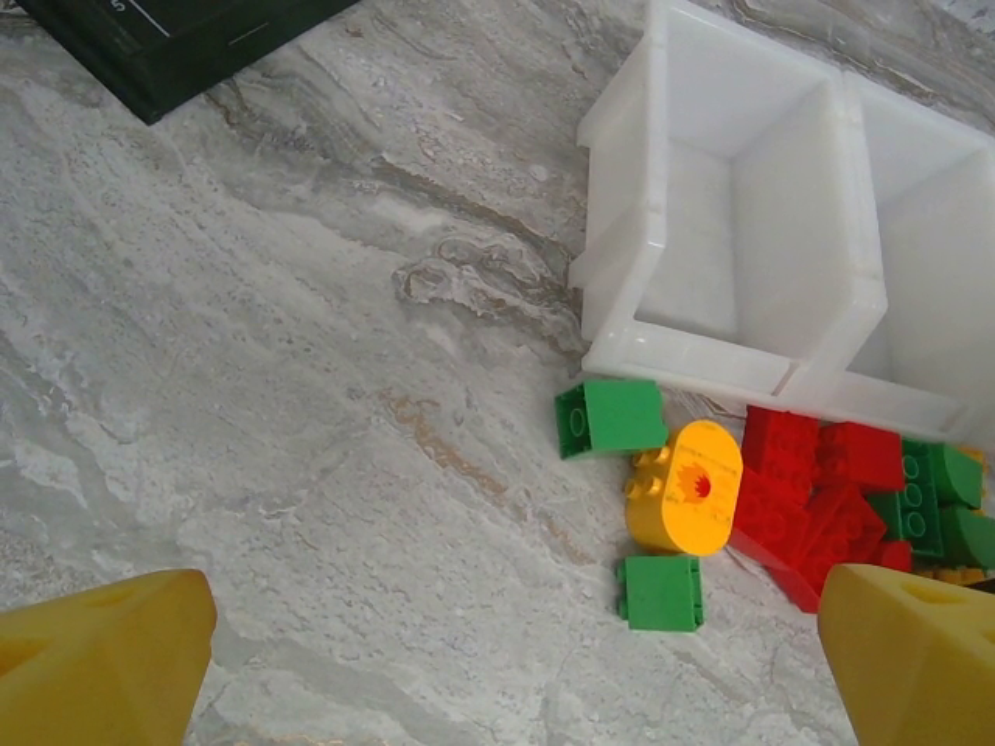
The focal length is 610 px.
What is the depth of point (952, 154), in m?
0.36
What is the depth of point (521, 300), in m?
0.31
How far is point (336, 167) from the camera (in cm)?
29.3
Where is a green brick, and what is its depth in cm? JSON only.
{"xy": [602, 415], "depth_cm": 27.0}
